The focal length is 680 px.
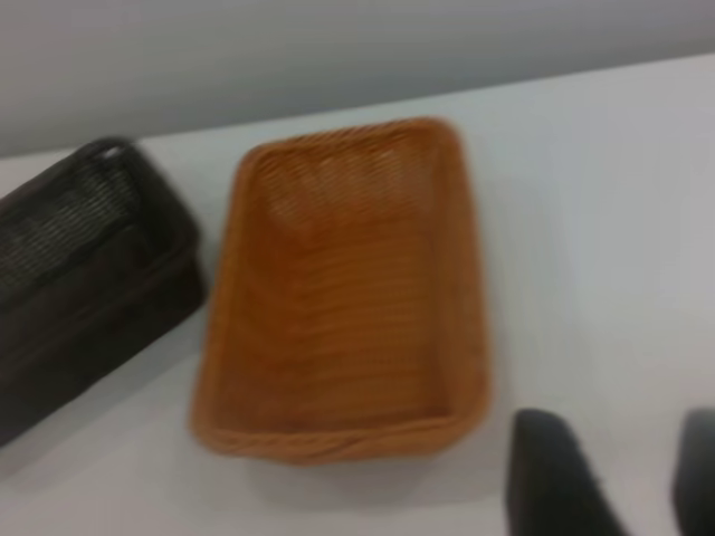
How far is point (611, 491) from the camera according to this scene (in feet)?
1.335

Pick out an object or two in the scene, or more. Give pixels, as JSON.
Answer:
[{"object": "brown basket", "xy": [348, 290]}]

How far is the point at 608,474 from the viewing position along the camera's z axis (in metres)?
0.415

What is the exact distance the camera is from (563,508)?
0.089 meters

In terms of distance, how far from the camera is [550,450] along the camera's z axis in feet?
0.344

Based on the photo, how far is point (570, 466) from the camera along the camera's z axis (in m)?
0.101

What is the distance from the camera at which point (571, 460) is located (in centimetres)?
10.3

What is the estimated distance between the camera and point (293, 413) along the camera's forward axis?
1.580 feet

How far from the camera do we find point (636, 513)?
398 mm
